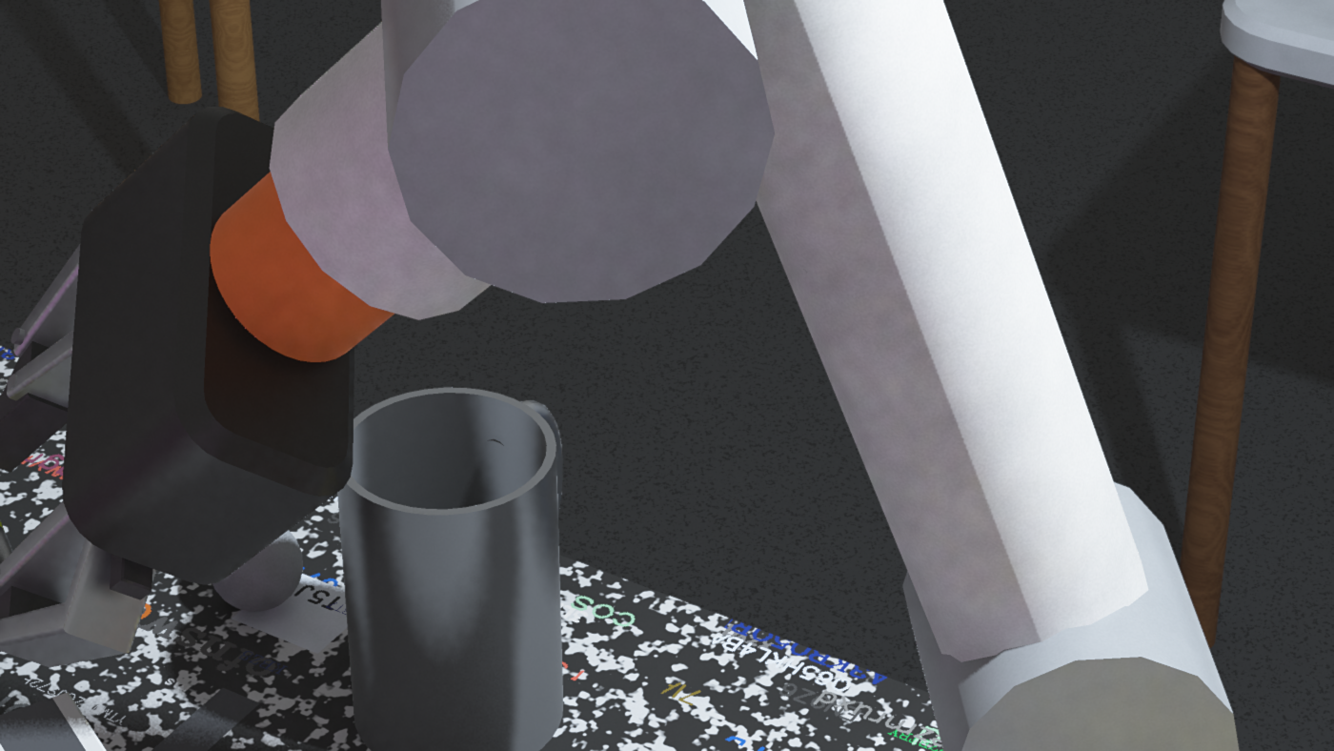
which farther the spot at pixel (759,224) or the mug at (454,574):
the spot at pixel (759,224)
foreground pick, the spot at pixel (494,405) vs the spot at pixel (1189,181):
the spot at pixel (494,405)
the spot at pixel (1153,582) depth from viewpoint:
35.5 inches
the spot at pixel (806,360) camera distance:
94.5 inches
